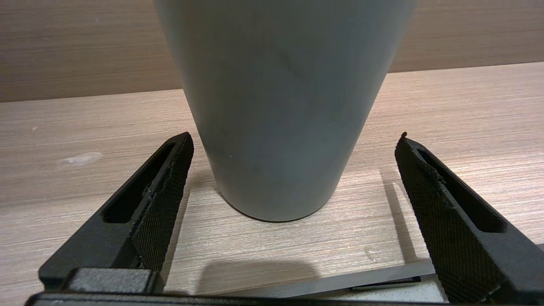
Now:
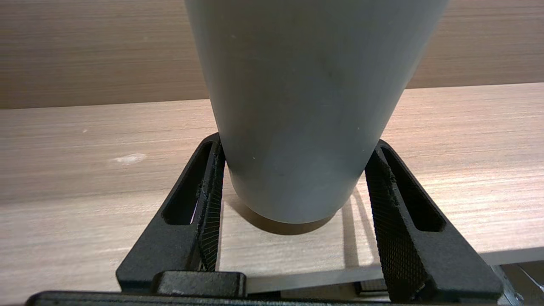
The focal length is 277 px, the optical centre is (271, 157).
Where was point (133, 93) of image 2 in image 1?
[91, 85]
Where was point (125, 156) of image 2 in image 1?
[78, 155]
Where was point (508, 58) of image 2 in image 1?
[503, 35]
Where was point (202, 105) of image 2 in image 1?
[169, 96]
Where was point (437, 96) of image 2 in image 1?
[427, 79]
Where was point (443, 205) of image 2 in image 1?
hidden
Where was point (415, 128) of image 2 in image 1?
[403, 114]
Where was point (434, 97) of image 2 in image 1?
[424, 80]
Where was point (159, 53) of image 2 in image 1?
[116, 38]
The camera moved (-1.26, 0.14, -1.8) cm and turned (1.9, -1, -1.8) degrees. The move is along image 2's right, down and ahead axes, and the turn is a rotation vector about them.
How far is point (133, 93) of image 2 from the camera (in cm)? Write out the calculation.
In image 1: (91, 85)
Lens distortion: small
Corrected for the turn = (91, 85) rotated by (-1.9, 1, 1.8) degrees = (101, 90)
Disparity in x = 101 - 133 = -32 px
Pixels from centre = 101 - 271 = -170 px
Depth = (focal length × move right - pixels from centre × move ahead) / disparity = (277 × (-1.26) - (-170) × (-1.8)) / (-32) = (-349.02 - 306) / (-32) = -655.02 / (-32) = 20.5 cm
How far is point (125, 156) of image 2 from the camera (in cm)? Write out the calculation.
In image 1: (78, 155)
Lens distortion: small
Corrected for the turn = (78, 155) rotated by (-1.9, 1, 1.8) degrees = (85, 158)
Disparity in x = 85 - 125 = -40 px
Pixels from centre = 85 - 271 = -186 px
Depth = (focal length × move right - pixels from centre × move ahead) / disparity = (277 × (-1.26) - (-186) × (-1.8)) / (-40) = (-349.02 - 334.8) / (-40) = -683.82 / (-40) = 17.1 cm
